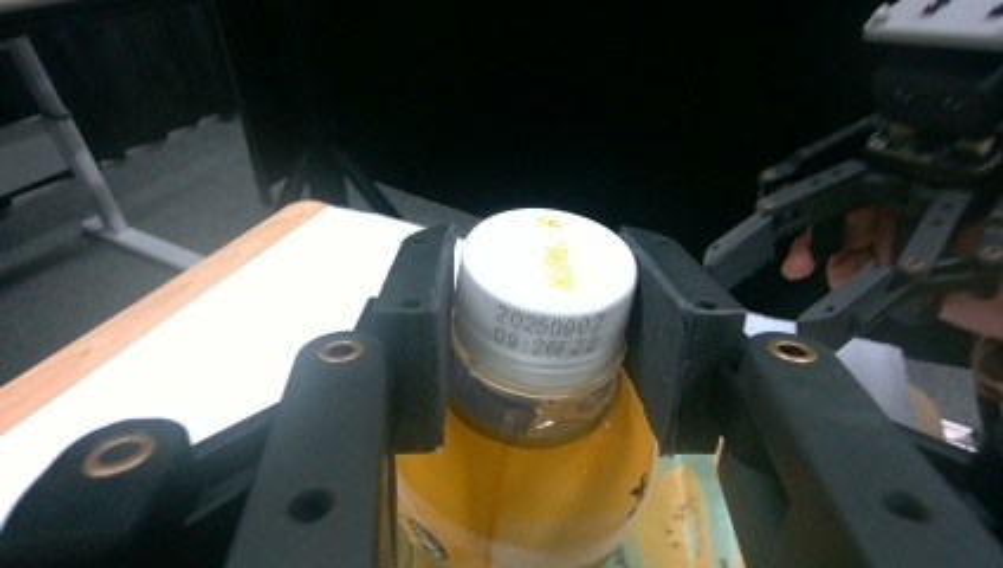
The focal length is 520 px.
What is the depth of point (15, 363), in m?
1.22
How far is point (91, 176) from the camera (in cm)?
145.0
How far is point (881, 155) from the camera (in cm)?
23.0
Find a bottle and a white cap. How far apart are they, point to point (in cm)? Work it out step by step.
Bottle: at (523, 498), depth ≈ 9.2 cm
White cap: at (547, 268), depth ≈ 9.1 cm
Offset across the image ≈ 4.1 cm
Depth offset = 9.2 - 9.1 = 0.1 cm
Straight-line distance = √(offset across the image² + depth offset²) = √(4.1² + 0.1²) = 4.1 cm
